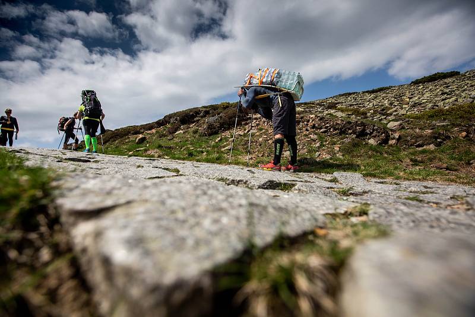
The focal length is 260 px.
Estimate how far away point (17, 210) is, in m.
1.13
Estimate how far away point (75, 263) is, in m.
1.06
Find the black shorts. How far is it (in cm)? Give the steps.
Position in the image: (284, 116)
Opposite edges: (284, 94), (285, 135)
Span in the image = √((285 − 284)² + (135 − 94)²) = 41 px
Physical span ≈ 52.2 cm
Depth = focal length × physical span / span in the image = 260 × 52.2 / 41 = 331.0 cm
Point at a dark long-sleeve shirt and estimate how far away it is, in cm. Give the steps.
Position in the image: (260, 102)
Opposite edges: (244, 94), (272, 105)
Span in the image = √((272 − 244)² + (105 − 94)²) = 30 px
Physical span ≈ 41.0 cm
Depth = focal length × physical span / span in the image = 260 × 41.0 / 30 = 355.3 cm
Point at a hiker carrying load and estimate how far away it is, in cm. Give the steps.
Position in the image: (275, 108)
Opposite edges: (267, 68), (288, 170)
Span in the image = √((288 − 267)² + (170 − 68)²) = 104 px
Physical span ≈ 136.2 cm
Depth = focal length × physical span / span in the image = 260 × 136.2 / 104 = 340.5 cm
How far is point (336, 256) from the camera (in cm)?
100.3
